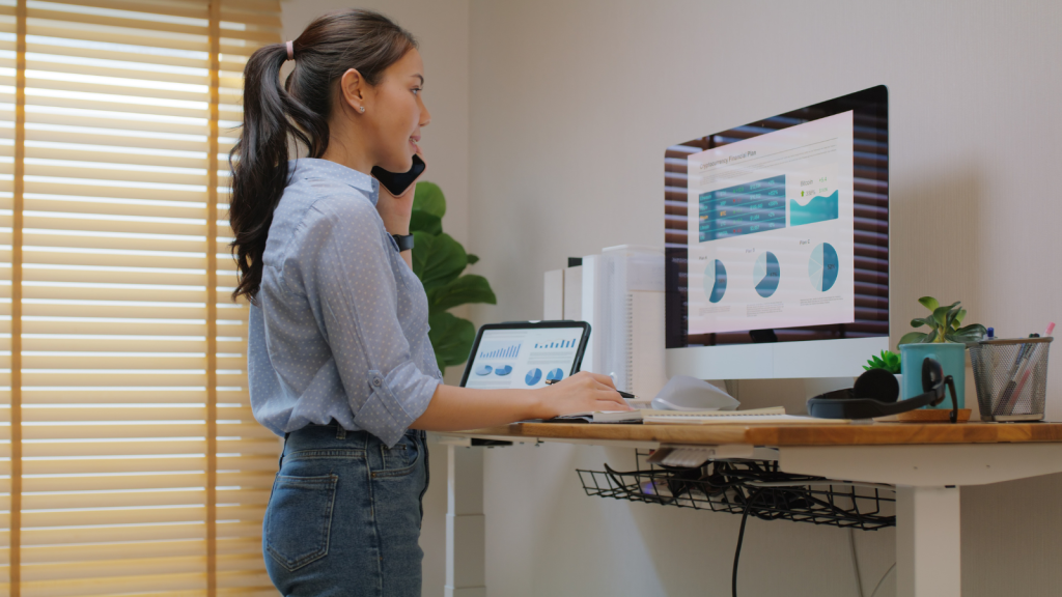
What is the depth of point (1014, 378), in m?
1.023
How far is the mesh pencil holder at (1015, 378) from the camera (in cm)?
102.4
